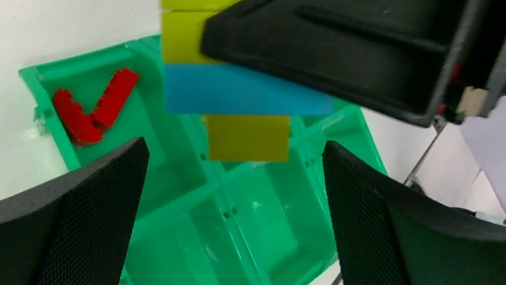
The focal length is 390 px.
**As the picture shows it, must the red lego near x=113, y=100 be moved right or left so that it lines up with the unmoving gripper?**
right

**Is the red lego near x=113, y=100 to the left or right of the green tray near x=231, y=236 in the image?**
left

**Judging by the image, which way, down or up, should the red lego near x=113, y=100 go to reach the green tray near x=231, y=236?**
down

